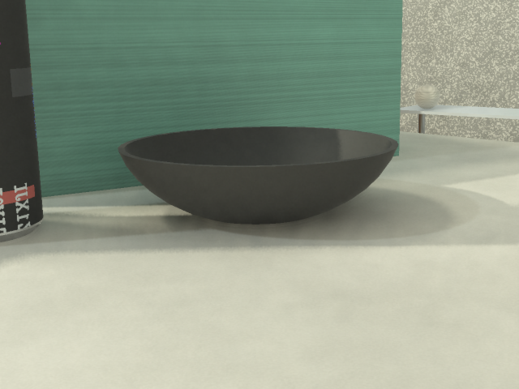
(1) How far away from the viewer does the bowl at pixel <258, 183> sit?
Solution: The range from the camera to the bowl at pixel <258, 183> is 11.3 inches.
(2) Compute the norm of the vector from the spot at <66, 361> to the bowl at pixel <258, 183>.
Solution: Measured in 3D, the distance from the spot at <66, 361> to the bowl at pixel <258, 183> is 4.8 inches.
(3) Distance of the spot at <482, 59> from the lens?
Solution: From the lens, the spot at <482, 59> is about 107.4 inches away.
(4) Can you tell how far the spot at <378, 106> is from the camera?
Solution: The camera is separated from the spot at <378, 106> by 19.3 inches.
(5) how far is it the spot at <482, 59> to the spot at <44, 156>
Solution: Taking depth into account, the spot at <482, 59> and the spot at <44, 156> are 101.4 inches apart.
